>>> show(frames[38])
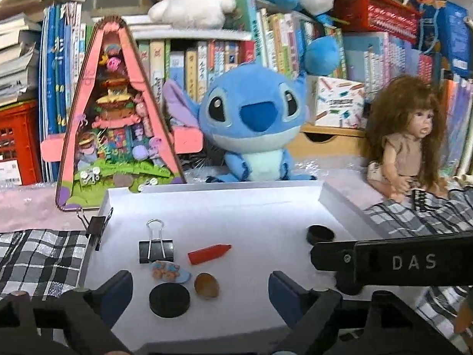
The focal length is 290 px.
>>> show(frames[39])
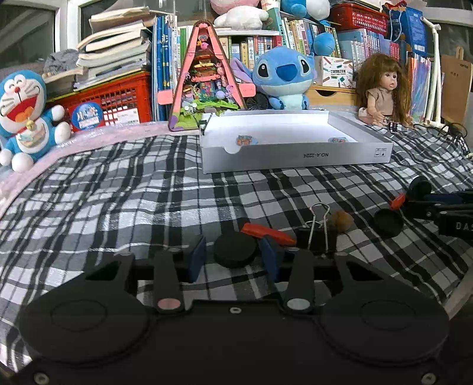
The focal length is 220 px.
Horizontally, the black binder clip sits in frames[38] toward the left.
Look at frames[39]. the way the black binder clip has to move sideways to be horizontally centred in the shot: left.
